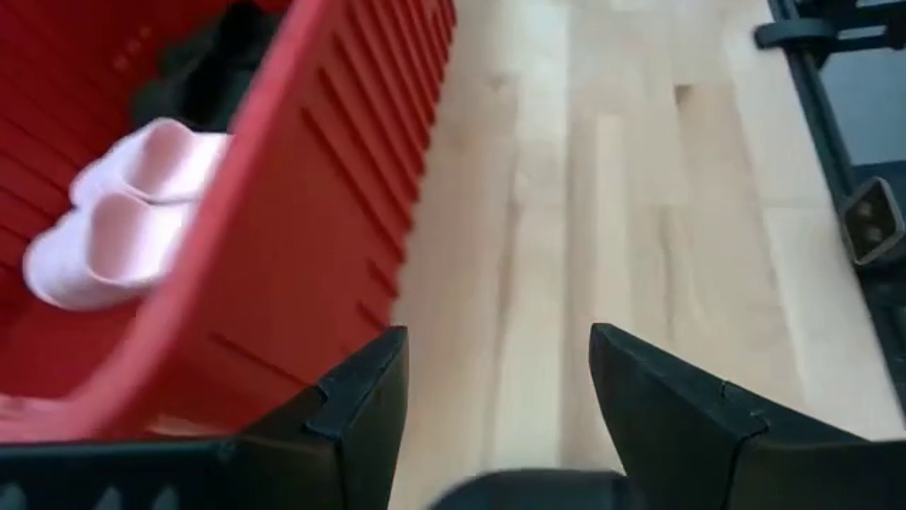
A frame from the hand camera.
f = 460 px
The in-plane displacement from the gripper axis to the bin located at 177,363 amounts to 11 centimetres to the left and 3 centimetres down.
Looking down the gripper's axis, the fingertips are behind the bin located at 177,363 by 4 centimetres.
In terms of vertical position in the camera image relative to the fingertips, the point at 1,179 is further up.
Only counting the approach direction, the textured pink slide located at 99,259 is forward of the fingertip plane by 28 centimetres.
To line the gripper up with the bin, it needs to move 11 centimetres to the left.
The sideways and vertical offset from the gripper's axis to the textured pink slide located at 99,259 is 33 centimetres to the left and 8 centimetres down.
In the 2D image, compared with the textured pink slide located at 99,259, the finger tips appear lower.
